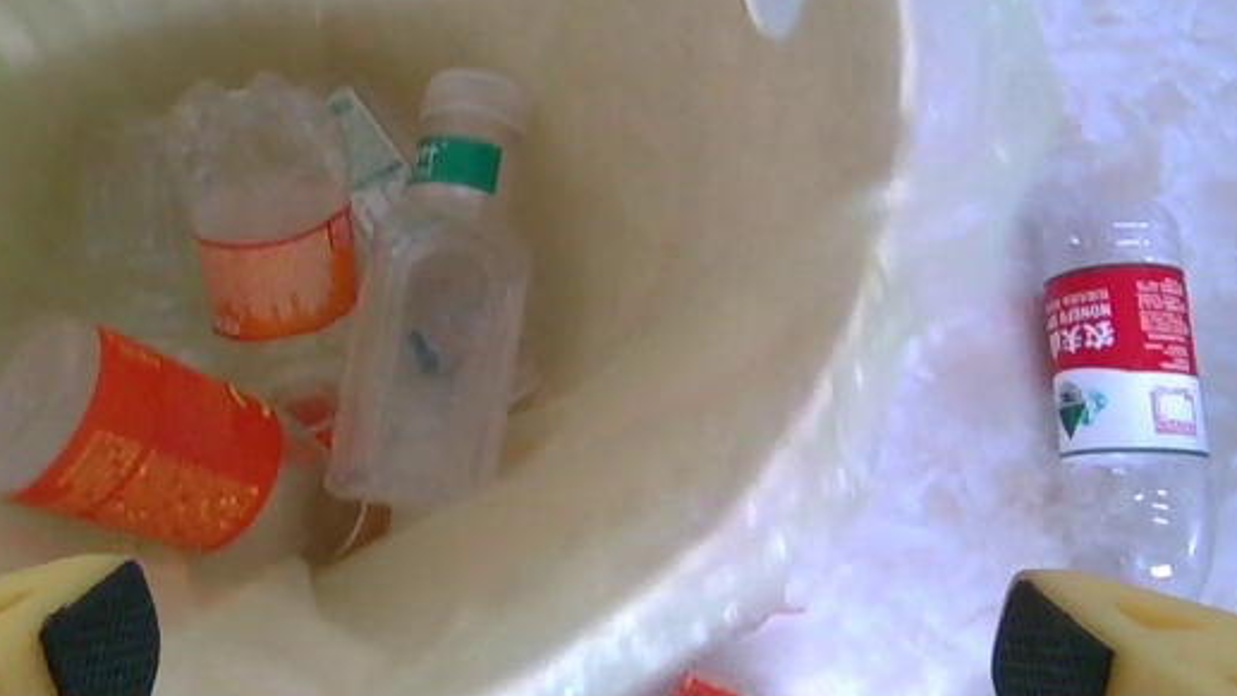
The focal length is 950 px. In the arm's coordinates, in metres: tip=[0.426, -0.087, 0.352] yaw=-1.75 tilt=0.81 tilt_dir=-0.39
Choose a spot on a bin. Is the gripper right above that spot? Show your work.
Bin: at (752, 185)
Spot straight below the gripper: (496, 600)
Offset right in the image ~ 0.065 m
Offset up in the image ~ 0.094 m
Image right, in the arm's axes = (cos(yaw), sin(yaw)) = (cos(-1.75), sin(-1.75)) = (-0.178, -0.984)
Image up, in the arm's axes = (-sin(yaw), cos(yaw)) = (0.984, -0.178)
Move = offset right * image right + offset up * image up = 0.065 * (-0.178, -0.984) + 0.094 * (0.984, -0.178) = (0.081, -0.081) m
Goal = tip + move = (0.426, -0.087) + (0.081, -0.081) = (0.507, -0.168) m
Length of the move = sqrt(0.081**2 + (-0.081)**2) = 0.115 m
Lined up (within 0.02 m)? 0.115 >= 0.02, so no
